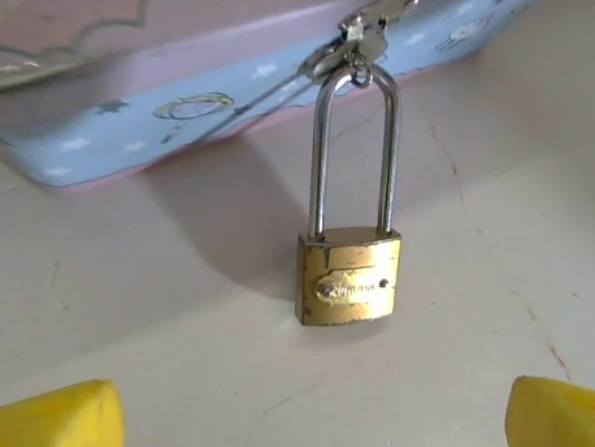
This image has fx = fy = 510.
Moving the small brass padlock located at (347, 276) over to the pastel cartoon tin located at (151, 48) requires a horizontal shift in the frame to the left.
In image terms, the vertical direction the small brass padlock located at (347, 276) must move to reach the pastel cartoon tin located at (151, 48) is up.
the depth move for the pastel cartoon tin located at (151, 48) to reach the small brass padlock located at (347, 276), relative to the camera, is farther
